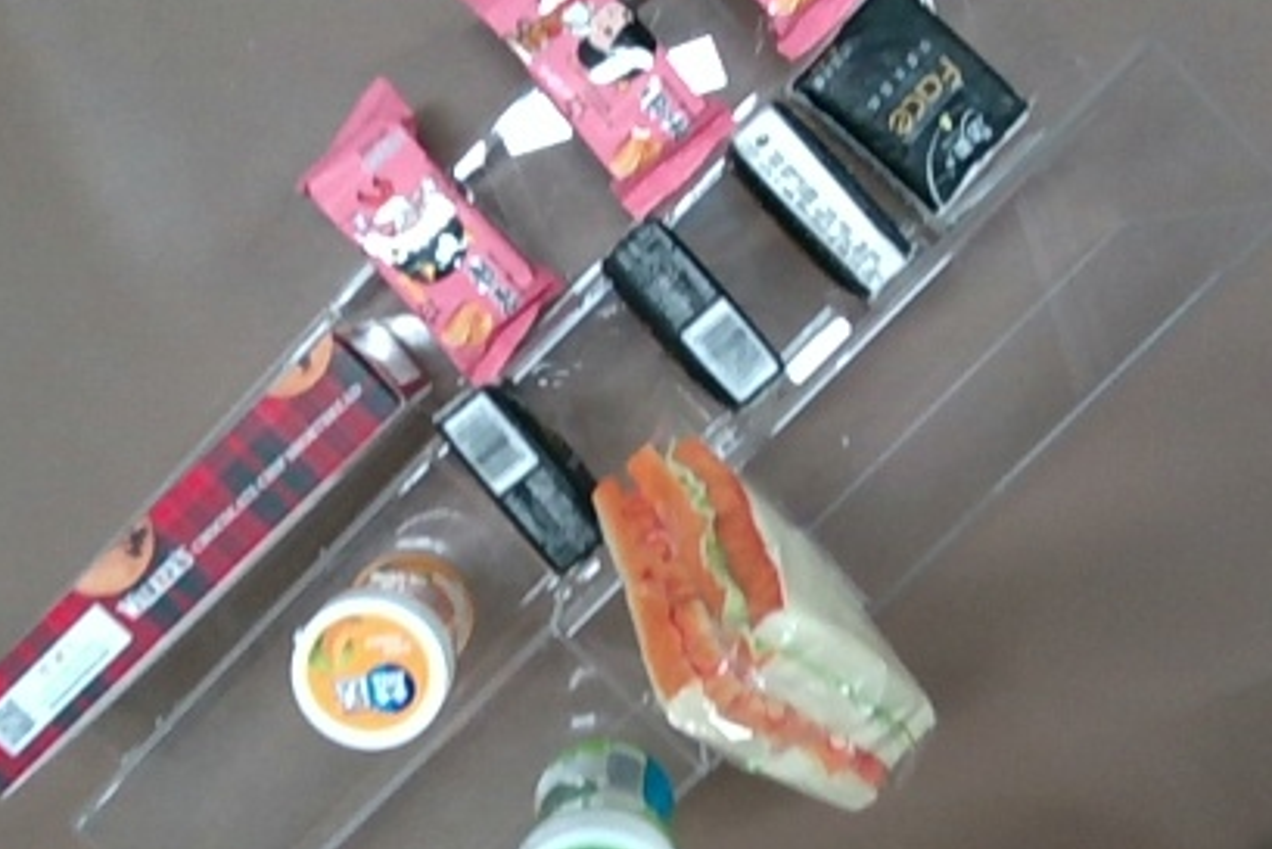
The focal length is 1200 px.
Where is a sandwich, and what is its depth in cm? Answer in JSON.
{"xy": [769, 663], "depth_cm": 32.8}
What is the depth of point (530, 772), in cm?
59.8
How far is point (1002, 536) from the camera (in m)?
0.58
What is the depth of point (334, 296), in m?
0.57
